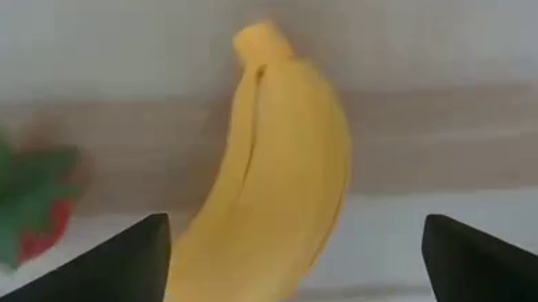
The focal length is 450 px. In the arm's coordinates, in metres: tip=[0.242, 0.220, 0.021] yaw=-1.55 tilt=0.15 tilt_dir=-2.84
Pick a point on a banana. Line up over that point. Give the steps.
Banana: at (268, 198)
Where the gripper would land: (299, 225)
Gap right in the picture ≈ -0.007 m
Gap up in the picture ≈ 0.005 m
Picture right, in the arm's axes = (cos(yaw), sin(yaw)) = (cos(-1.55), sin(-1.55)) = (0.021, -1.000)
Picture up, in the arm's axes = (-sin(yaw), cos(yaw)) = (1.000, 0.021)
Move = gap right × picture right + gap up × picture up = -0.007 × (0.021, -1.000) + 0.005 × (1.000, 0.021) = (0.005, 0.007) m
Goal = tip + move = (0.242, 0.220) + (0.005, 0.007) = (0.247, 0.227) m
Length of the move = √(0.005² + 0.007²) = 0.009 m
Lined up before the move (within 0.02 m)? 0.009 < 0.02, so yes
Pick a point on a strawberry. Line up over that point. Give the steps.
Strawberry: at (2, 198)
Where the gripper would land: (299, 225)
Gap right in the picture ≈ -0.073 m
Gap up in the picture ≈ 0.005 m
Picture right, in the arm's axes = (cos(yaw), sin(yaw)) = (cos(-1.55), sin(-1.55)) = (0.021, -1.000)
Picture up, in the arm's axes = (-sin(yaw), cos(yaw)) = (1.000, 0.021)
Move = gap right × picture right + gap up × picture up = -0.073 × (0.021, -1.000) + 0.005 × (1.000, 0.021) = (0.003, 0.073) m
Goal = tip + move = (0.242, 0.220) + (0.003, 0.073) = (0.245, 0.293) m
Length of the move = √(0.003² + 0.073²) = 0.073 m
Lined up before the move (within 0.02 m)? 0.073 ≥ 0.02, so no
